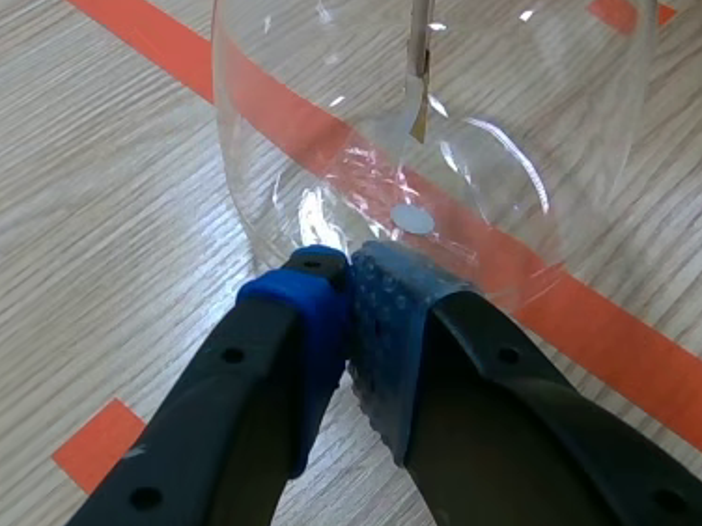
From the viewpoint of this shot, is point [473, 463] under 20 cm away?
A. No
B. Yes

B. Yes

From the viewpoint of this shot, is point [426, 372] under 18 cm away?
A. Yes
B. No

A. Yes

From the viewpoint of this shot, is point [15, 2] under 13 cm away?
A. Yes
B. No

B. No

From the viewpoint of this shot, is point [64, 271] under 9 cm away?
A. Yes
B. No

B. No

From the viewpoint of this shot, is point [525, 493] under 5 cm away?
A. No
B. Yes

A. No

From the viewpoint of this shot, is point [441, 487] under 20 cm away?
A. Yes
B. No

A. Yes

